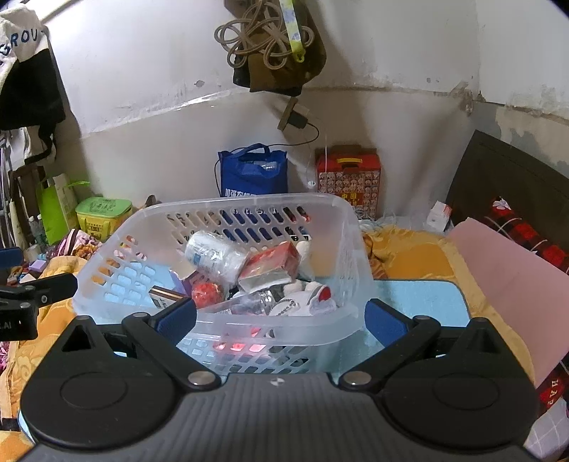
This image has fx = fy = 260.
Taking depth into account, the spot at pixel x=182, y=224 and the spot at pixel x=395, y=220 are 105 cm apart.
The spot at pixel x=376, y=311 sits 11 cm from the camera.
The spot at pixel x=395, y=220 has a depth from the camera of 116 cm.
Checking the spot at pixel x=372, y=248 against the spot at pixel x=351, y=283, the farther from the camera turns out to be the spot at pixel x=372, y=248.
